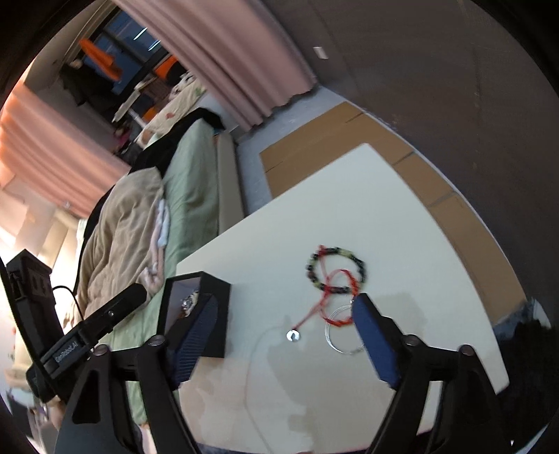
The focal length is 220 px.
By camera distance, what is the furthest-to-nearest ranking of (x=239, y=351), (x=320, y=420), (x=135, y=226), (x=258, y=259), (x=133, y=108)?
(x=133, y=108) > (x=135, y=226) > (x=258, y=259) > (x=239, y=351) > (x=320, y=420)

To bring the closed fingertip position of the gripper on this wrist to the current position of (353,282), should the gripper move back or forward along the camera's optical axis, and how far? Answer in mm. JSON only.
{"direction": "forward", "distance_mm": 86}

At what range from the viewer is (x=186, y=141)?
0.934 metres

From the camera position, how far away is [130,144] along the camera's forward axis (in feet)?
4.918

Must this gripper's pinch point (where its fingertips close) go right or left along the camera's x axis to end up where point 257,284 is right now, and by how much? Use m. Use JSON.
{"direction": "left", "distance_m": 0.036}

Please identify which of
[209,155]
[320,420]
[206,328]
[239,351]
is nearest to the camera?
[206,328]

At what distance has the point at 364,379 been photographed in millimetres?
166

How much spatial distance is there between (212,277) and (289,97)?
1616mm

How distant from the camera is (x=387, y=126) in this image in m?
0.860

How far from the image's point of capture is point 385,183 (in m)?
0.247

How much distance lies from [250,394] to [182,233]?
0.443 meters

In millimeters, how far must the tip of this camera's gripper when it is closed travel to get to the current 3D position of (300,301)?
125

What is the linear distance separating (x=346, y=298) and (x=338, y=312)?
0.018 m

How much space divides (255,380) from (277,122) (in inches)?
63.01

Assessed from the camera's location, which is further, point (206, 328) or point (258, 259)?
point (258, 259)

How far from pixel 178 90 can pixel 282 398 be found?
1907 mm

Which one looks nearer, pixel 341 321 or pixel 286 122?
pixel 341 321

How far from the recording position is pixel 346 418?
0.152 metres

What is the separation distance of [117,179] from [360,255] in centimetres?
212.6

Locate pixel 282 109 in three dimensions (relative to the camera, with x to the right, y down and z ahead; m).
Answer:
(-0.001, -1.051, 1.508)

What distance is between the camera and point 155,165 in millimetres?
917

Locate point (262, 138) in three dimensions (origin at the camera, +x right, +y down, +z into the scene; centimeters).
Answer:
(-14.2, -73.2, 142.9)

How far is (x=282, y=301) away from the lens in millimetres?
261

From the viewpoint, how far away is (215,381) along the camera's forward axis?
0.828ft

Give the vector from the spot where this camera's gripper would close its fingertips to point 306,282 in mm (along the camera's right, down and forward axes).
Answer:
(27, 14, 126)

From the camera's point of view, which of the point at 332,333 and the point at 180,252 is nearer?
the point at 332,333

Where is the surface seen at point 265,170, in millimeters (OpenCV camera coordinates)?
(-101, -406, 1216)
